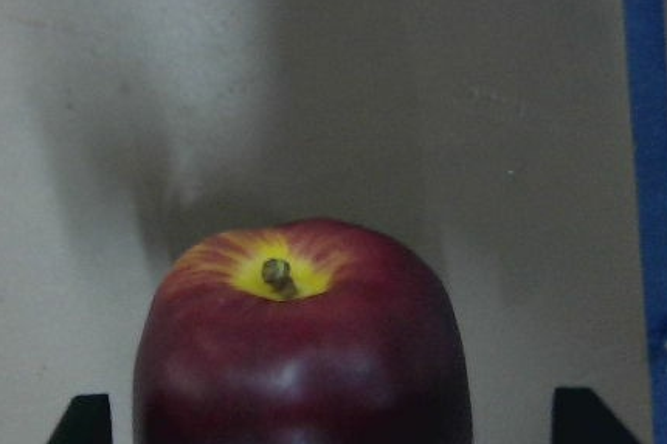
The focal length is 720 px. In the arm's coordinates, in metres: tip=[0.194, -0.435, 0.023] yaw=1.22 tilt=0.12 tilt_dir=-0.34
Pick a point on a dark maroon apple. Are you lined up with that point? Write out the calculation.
Dark maroon apple: at (303, 393)
Going straight down, the gripper lands at: (326, 407)
Error right in the image ≈ -0.005 m
Error up in the image ≈ 0.017 m
Image right, in the arm's axes = (cos(yaw), sin(yaw)) = (cos(1.22), sin(1.22)) = (0.344, 0.939)
Image up, in the arm's axes = (-sin(yaw), cos(yaw)) = (-0.939, 0.344)
Move = error right × image right + error up × image up = -0.005 × (0.344, 0.939) + 0.017 × (-0.939, 0.344) = (-0.018, 0.001) m
New position = tip + move = (0.194, -0.435) + (-0.018, 0.001) = (0.176, -0.434) m
Distance to move = √((-0.018)² + 0.001²) = 0.018 m
Lined up (within 0.02 m)? 0.018 < 0.02, so yes
